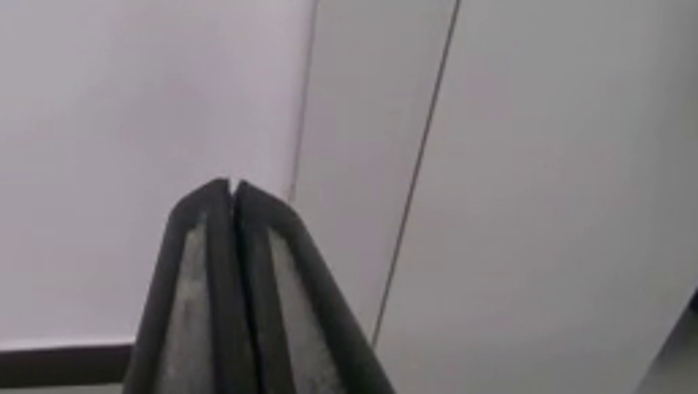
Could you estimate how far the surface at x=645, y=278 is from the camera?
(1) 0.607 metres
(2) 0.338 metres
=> (1) 0.607 metres
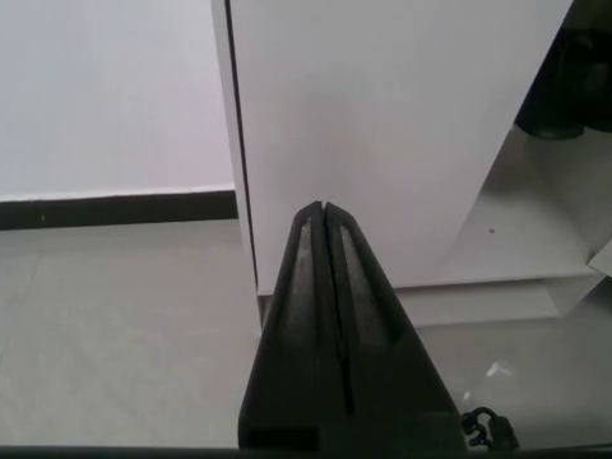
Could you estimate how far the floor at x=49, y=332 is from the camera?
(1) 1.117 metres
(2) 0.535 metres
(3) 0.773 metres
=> (2) 0.535 metres
